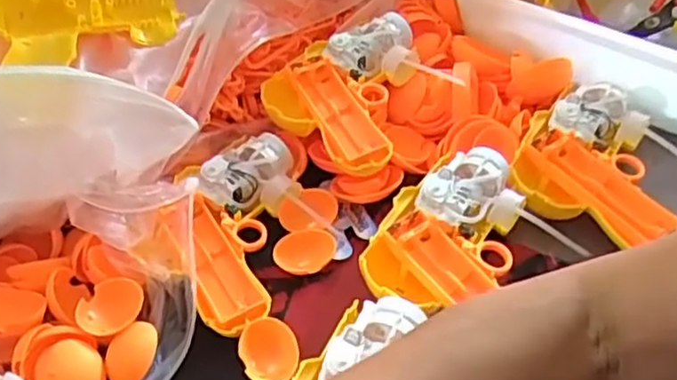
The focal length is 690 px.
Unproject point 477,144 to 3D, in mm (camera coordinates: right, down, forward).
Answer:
(104, -34, 515)

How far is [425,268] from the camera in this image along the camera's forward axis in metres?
0.450

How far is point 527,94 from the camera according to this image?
55.9cm

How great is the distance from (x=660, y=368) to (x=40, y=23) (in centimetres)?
43.0

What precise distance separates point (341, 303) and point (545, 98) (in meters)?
0.247

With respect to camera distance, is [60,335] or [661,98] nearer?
[60,335]

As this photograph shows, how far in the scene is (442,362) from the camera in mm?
306

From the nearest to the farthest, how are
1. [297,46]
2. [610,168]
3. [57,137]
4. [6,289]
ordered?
[57,137], [6,289], [610,168], [297,46]

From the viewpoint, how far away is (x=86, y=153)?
0.398 meters

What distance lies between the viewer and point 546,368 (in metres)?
0.312

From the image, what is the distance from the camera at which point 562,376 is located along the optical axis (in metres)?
0.313

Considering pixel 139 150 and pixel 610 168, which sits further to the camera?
pixel 610 168

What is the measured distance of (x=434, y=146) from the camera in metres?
0.542

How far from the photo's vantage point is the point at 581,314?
319 millimetres

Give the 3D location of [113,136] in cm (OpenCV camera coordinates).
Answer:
(-13.7, -3.3, 41.3)

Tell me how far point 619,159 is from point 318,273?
235mm

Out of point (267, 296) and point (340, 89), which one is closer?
point (267, 296)

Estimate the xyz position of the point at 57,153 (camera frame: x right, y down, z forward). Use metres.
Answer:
(-0.163, -0.021, 0.395)

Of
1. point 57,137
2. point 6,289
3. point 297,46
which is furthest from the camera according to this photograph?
point 297,46

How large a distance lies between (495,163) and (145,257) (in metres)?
0.249

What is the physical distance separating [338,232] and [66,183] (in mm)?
188

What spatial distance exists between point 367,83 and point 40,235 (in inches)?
10.34

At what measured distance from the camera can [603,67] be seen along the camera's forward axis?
0.541 metres
